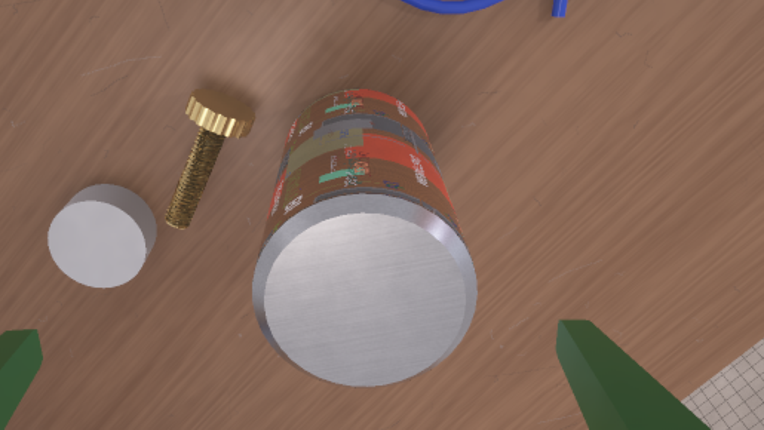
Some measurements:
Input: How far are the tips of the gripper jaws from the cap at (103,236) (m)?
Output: ~0.198 meters.
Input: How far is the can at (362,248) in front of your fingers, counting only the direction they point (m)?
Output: ~0.058 meters.
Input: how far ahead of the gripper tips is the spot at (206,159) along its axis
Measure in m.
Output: ~0.162 meters.
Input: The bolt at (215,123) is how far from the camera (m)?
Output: ~0.276 meters.
